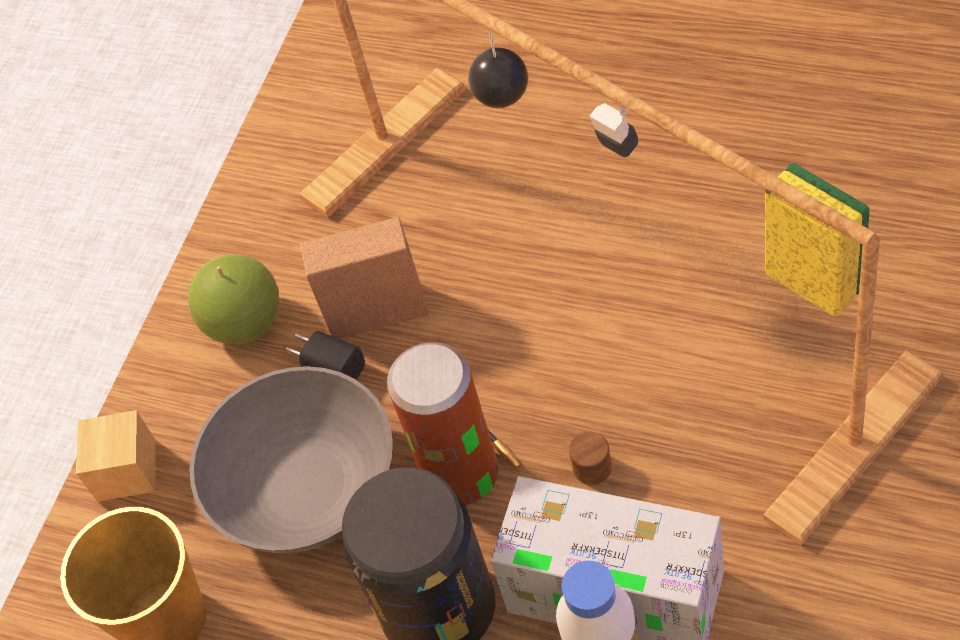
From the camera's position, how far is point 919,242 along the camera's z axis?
1182 millimetres

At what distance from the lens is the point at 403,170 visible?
1.292 m

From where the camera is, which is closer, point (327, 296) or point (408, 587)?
point (408, 587)

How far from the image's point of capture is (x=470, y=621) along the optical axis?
103.2 cm

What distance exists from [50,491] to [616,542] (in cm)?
119.7

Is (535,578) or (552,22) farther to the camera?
(552,22)

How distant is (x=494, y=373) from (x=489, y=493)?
0.316 ft

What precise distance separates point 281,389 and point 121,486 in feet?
0.431

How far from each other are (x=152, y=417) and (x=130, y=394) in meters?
0.029

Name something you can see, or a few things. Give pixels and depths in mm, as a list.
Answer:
- cylinder (590,458): 1095 mm
- cube (116,456): 1134 mm

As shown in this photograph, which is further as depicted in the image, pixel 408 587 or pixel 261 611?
pixel 261 611

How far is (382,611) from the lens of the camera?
39.61 inches

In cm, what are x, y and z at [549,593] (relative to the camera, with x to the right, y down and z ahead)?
(4.3, 17.1, 102.2)

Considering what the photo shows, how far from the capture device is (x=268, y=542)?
110.7 centimetres

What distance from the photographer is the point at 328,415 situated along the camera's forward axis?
45.67 inches

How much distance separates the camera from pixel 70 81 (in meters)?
2.410

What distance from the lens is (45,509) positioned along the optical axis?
6.598ft

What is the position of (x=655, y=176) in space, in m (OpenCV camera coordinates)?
(0.134, -0.110, 1.251)
